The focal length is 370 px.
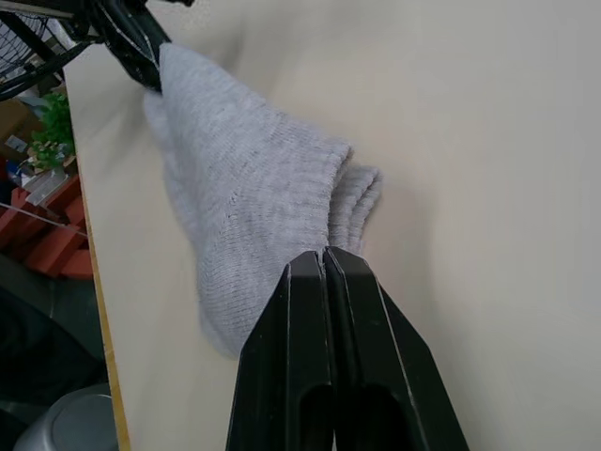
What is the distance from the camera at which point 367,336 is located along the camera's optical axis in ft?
0.205

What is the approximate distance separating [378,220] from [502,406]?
68 mm

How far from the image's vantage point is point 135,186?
0.831 feet

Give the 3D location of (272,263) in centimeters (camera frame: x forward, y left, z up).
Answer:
(11.0, 0.8, -1.2)

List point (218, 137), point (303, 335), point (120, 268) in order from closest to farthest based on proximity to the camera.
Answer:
point (303, 335), point (218, 137), point (120, 268)

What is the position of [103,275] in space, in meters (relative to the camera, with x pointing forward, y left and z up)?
(0.211, 0.114, -0.030)

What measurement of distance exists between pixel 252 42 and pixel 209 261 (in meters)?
0.240

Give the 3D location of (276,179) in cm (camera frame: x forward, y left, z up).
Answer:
(12.2, 0.8, 1.4)

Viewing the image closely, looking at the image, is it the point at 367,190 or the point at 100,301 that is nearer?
the point at 367,190

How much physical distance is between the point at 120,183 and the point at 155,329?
14.0cm

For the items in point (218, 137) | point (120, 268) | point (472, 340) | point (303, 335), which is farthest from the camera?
point (120, 268)

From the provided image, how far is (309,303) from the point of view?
0.069 metres

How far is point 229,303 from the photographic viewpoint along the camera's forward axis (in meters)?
0.116

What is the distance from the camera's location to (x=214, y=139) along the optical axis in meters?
0.147

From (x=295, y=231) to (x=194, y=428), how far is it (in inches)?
3.33

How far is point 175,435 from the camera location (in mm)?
134

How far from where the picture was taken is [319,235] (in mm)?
107

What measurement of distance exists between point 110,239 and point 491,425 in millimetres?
221

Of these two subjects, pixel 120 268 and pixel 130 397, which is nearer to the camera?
pixel 130 397

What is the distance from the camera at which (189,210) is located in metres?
0.182

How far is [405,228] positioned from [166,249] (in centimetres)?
12.9

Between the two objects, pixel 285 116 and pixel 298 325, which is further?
pixel 285 116

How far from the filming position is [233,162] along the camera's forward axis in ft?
0.446
